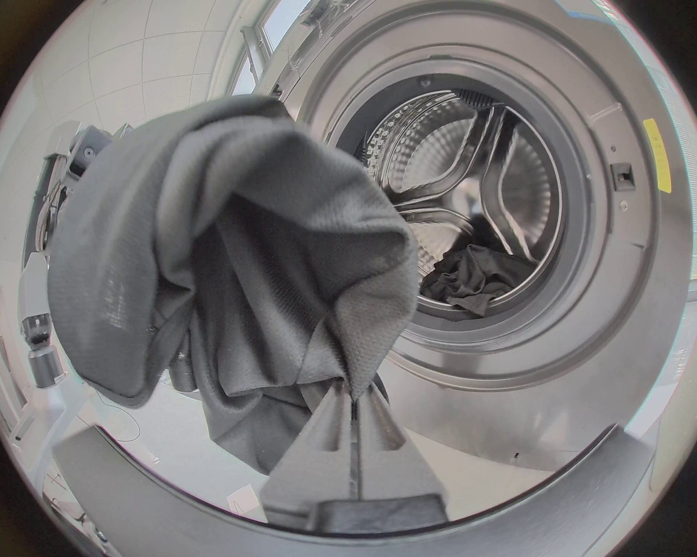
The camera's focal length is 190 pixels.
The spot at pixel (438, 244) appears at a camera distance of 48 cm.
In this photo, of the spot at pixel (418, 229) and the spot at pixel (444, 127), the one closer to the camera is the spot at pixel (444, 127).
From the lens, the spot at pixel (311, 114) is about 22 cm away.
